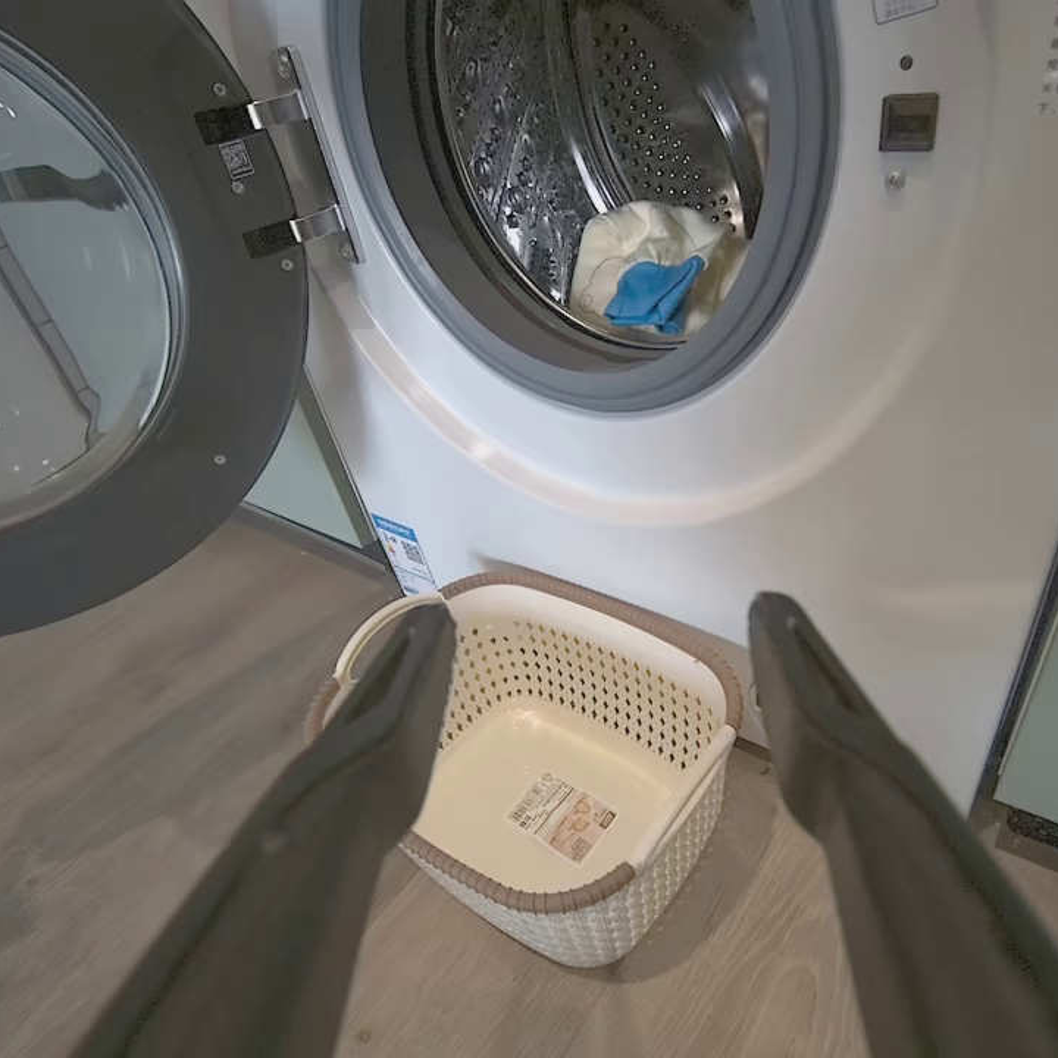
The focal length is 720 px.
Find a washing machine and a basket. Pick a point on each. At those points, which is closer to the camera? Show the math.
Washing machine: pixel (41, 215), depth ≈ 40.1 cm
Basket: pixel (557, 835), depth ≈ 56.6 cm
Compare the depths: 40.1 < 56.6
Closer: washing machine
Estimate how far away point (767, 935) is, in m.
0.492
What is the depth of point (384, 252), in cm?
50.6
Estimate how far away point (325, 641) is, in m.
0.819
